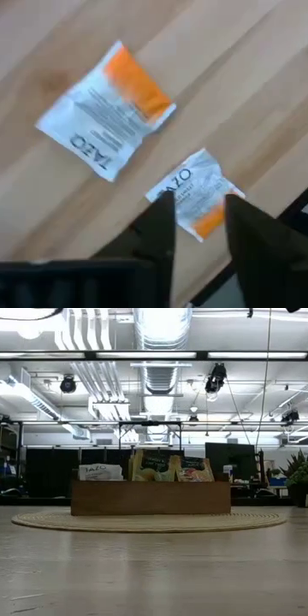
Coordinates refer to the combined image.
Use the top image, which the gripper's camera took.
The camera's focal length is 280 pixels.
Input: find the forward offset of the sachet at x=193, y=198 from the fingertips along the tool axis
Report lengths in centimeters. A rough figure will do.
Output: 13
